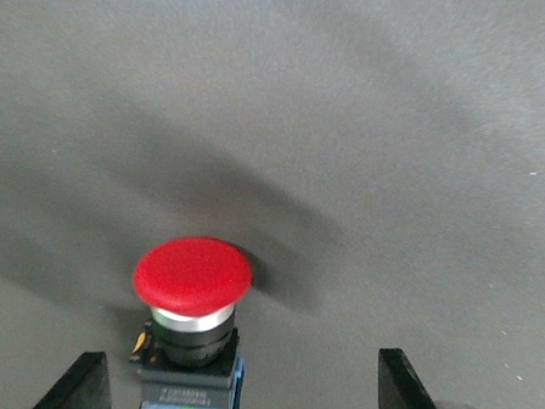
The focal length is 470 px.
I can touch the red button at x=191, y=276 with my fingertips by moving 0.017 meters left, 0.039 meters up and 0.007 meters back.
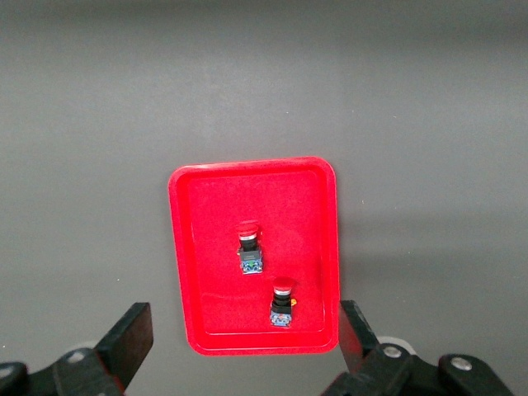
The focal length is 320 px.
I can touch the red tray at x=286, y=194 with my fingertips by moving 0.043 meters right, 0.042 meters up and 0.370 meters forward.
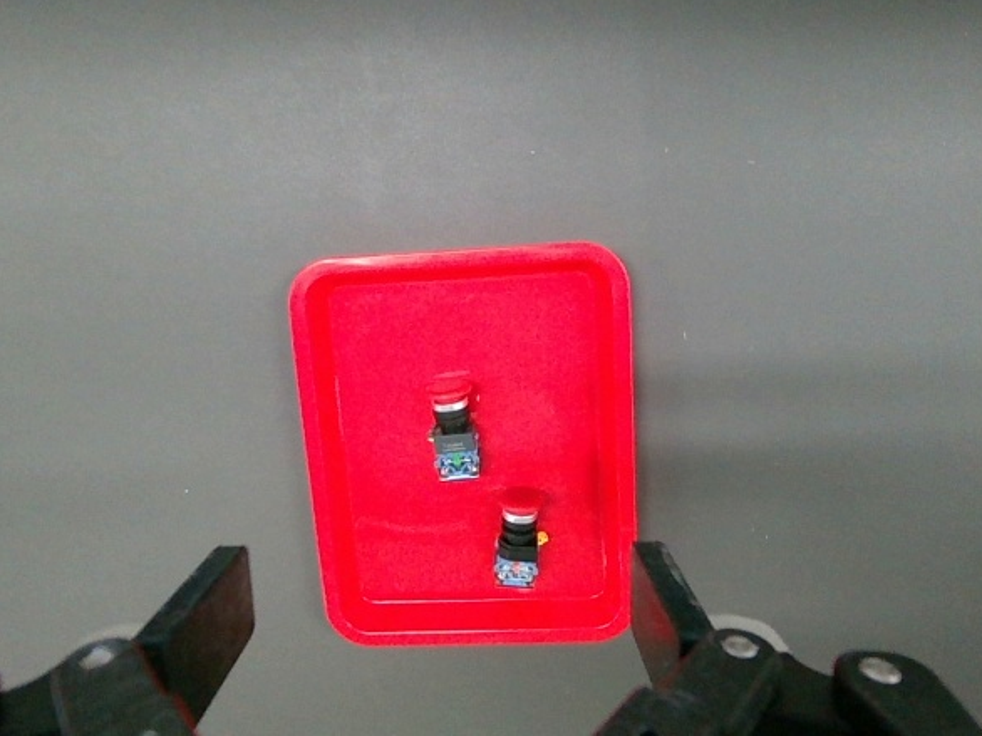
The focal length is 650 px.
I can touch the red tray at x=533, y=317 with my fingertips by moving 0.050 meters right, 0.049 meters up and 0.370 meters forward.
